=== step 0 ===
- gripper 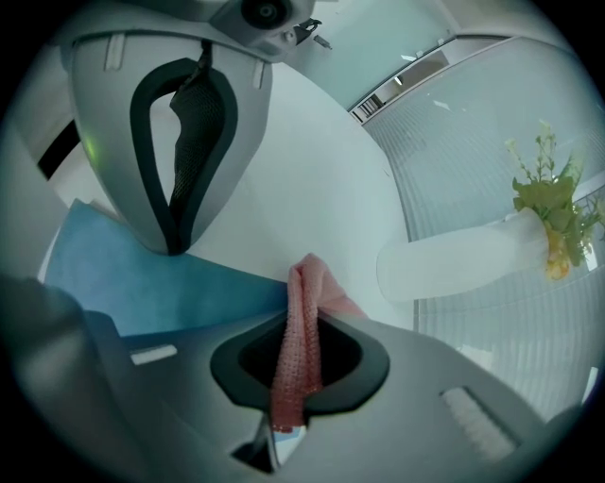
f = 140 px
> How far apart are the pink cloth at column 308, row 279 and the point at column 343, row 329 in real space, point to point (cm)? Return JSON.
{"value_cm": 4.9}
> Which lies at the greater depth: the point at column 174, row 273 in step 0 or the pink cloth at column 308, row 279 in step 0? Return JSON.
{"value": "pink cloth at column 308, row 279 in step 0"}
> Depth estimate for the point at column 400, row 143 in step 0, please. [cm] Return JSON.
{"value_cm": 57.6}
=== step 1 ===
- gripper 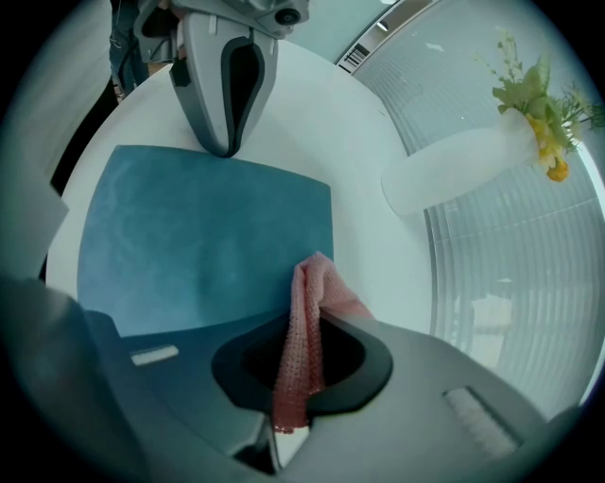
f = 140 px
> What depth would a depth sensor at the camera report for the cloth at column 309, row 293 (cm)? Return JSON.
{"value_cm": 10.3}
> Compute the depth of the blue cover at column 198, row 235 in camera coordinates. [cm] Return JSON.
{"value_cm": 8.5}
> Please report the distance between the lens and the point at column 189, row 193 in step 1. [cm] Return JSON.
{"value_cm": 8.6}
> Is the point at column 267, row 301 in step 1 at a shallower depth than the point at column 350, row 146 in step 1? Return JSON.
{"value": true}
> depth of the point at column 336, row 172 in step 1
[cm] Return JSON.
{"value_cm": 17.5}
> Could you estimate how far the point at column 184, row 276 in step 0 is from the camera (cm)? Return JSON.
{"value_cm": 7.2}
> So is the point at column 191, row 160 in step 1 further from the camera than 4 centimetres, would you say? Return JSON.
{"value": true}
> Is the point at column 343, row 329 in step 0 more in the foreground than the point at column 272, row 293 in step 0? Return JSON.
{"value": true}
